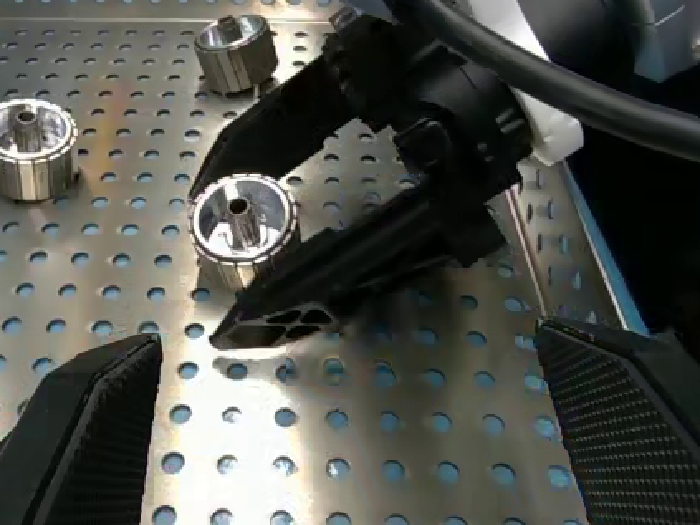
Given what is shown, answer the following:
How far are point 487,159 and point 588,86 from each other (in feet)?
0.179

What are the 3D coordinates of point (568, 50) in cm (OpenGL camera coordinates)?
(5.8, 5.6, -17.8)

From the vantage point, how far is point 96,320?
0.730 ft

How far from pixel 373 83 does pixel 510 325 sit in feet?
0.331

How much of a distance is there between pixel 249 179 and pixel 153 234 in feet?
0.175

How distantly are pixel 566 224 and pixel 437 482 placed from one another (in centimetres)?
11.7

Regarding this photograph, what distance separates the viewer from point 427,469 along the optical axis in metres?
0.201

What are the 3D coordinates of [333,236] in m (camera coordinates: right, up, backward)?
(-0.005, 0.008, -0.191)

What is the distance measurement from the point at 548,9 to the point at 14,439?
163 mm

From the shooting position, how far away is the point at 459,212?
7.03 inches

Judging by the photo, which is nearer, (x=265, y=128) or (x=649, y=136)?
(x=649, y=136)

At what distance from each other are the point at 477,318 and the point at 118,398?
6.84 inches

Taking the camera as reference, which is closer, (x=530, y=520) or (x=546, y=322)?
(x=546, y=322)

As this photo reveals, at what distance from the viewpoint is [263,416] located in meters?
0.206

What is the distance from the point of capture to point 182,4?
348mm

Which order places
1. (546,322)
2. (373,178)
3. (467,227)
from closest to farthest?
(546,322), (467,227), (373,178)

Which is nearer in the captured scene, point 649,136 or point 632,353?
point 632,353

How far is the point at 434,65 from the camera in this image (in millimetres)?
171

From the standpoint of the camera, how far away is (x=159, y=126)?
29.3cm

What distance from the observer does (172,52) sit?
0.333 m

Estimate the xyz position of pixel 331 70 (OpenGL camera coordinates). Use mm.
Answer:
(-6, 62, -211)

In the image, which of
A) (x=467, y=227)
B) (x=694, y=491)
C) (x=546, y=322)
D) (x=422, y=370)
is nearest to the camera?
(x=694, y=491)

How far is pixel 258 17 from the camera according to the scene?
1.008ft
